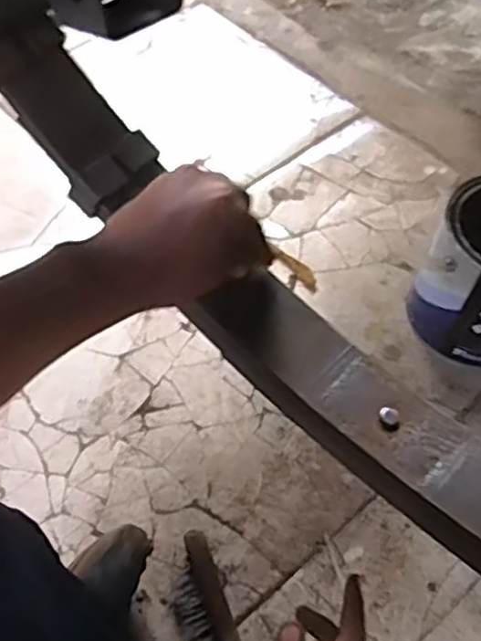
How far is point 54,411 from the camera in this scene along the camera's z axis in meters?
0.747

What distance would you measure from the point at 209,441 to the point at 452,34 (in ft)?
2.520

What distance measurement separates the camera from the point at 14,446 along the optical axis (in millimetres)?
722

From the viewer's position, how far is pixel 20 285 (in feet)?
1.236

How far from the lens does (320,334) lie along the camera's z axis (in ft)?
1.708

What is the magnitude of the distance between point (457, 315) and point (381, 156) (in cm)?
33.1

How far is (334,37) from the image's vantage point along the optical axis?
44.03 inches

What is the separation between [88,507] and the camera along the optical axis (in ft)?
2.267

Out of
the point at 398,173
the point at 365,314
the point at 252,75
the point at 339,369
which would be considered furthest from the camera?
the point at 252,75

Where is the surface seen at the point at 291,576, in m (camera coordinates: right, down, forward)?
(0.048, 0.245, 0.667)

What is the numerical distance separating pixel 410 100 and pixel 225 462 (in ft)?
2.033

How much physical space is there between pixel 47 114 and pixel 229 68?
0.627 meters

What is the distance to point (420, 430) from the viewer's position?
0.489 metres

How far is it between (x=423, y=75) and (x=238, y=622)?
0.818 meters

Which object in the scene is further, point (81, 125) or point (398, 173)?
point (398, 173)

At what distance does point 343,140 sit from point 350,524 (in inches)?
21.49

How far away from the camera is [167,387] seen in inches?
30.58

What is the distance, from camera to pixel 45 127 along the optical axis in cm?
50.9

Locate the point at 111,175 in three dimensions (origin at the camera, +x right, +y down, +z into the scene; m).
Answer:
(-0.096, -0.107, 0.520)

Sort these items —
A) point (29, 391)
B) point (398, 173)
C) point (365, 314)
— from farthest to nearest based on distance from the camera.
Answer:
point (398, 173), point (365, 314), point (29, 391)

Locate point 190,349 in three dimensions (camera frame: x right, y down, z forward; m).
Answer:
(-0.059, 0.034, 0.807)

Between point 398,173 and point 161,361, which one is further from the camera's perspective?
point 398,173

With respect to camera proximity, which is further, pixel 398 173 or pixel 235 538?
pixel 398 173
